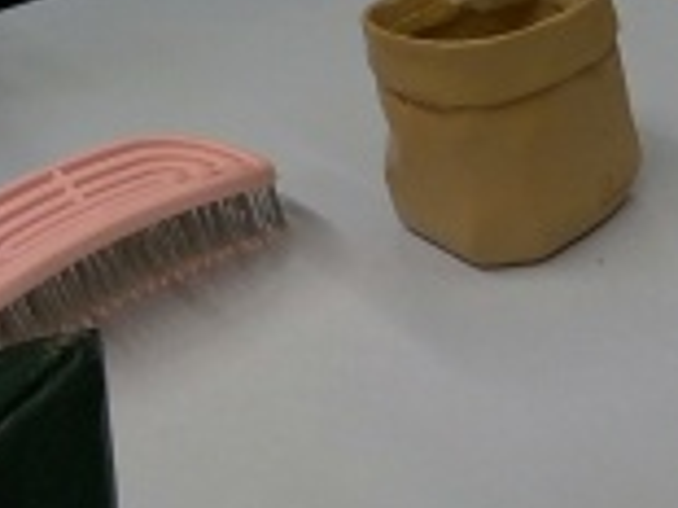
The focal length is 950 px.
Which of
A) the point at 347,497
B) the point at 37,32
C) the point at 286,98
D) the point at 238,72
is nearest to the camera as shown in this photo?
the point at 347,497

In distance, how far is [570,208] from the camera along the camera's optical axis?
0.291 meters

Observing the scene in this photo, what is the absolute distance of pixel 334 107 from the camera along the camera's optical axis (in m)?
0.419

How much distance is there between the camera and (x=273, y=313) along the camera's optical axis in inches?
11.98

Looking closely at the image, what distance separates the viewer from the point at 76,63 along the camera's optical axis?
0.516 metres

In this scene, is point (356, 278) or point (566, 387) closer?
point (566, 387)

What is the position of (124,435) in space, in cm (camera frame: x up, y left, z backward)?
(-5.0, 5.8, -27.1)

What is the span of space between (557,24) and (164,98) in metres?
0.244

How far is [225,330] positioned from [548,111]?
0.119 m

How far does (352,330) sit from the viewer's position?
0.949 ft

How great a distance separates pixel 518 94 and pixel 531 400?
8.6cm

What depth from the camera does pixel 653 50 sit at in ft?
1.340

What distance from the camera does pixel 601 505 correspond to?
216mm

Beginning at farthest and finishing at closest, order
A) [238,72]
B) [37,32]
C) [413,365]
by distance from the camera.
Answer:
[37,32] > [238,72] > [413,365]

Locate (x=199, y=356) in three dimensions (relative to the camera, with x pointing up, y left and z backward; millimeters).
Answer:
(-31, 41, -294)

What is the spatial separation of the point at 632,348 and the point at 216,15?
0.358 m

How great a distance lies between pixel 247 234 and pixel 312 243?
0.90 inches

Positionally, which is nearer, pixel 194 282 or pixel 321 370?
pixel 321 370

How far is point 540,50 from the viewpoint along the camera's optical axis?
26.1cm

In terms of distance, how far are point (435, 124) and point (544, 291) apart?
60 millimetres

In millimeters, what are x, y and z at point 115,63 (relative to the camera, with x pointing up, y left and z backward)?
(96, 110, -507)

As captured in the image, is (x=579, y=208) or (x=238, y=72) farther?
(x=238, y=72)

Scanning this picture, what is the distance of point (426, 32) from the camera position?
310mm
